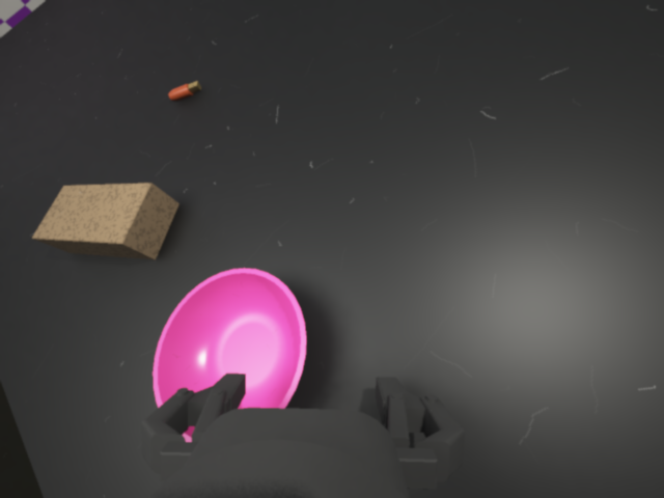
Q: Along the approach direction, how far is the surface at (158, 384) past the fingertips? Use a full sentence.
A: Ignoring sideways offset, the surface at (158, 384) is ahead of the fingertips along the tool axis by 0.021 m.
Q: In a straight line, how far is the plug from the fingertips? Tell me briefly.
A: Straight-line range from the fingertips to the plug: 0.350 m.
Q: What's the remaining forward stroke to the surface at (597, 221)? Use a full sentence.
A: Moving straight along its axis, the tool tip reaches the level of the surface at (597, 221) after 0.027 m.
